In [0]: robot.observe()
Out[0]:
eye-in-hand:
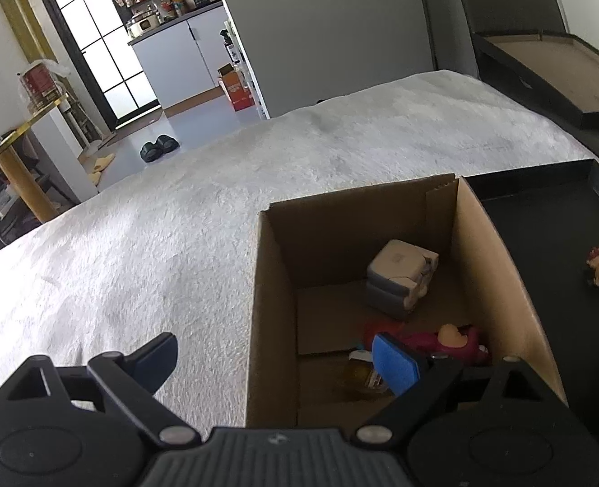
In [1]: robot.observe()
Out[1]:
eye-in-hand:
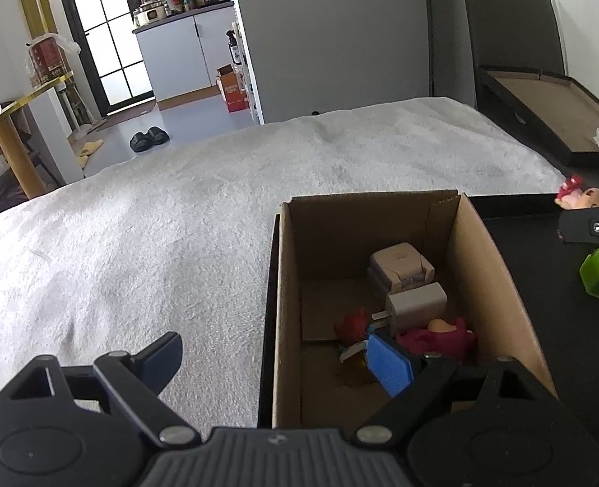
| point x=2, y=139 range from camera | 670mm. |
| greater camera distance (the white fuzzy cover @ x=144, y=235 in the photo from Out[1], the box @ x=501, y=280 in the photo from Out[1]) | The white fuzzy cover. |
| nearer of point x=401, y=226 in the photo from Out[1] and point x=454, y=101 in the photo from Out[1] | Point x=401, y=226 in the photo from Out[1]. |
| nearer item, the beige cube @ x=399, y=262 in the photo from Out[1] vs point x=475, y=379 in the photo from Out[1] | Point x=475, y=379 in the photo from Out[1]. |
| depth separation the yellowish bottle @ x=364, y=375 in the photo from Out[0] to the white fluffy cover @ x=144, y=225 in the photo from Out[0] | 275mm. |
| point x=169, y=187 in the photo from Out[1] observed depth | 524mm. |
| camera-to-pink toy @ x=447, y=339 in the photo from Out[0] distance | 198mm. |
